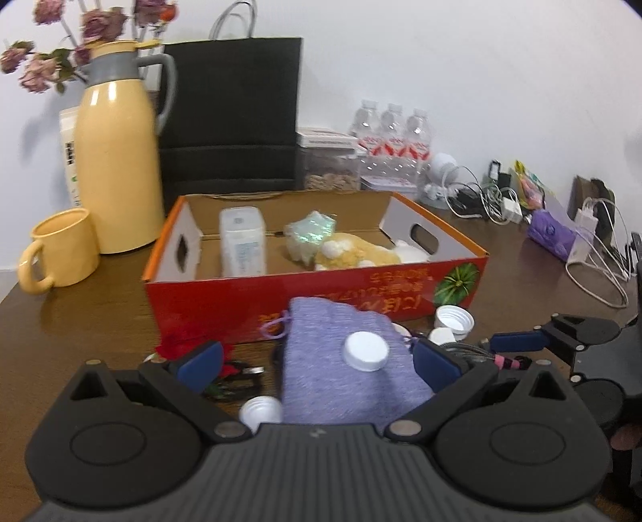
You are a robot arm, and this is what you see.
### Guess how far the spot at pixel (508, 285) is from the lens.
37.8cm

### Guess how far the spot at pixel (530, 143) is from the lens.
71.4cm

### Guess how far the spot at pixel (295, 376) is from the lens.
17.5cm

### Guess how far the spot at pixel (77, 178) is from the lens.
31.3cm

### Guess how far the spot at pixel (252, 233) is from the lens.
26.9cm

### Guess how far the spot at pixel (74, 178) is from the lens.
36.6cm

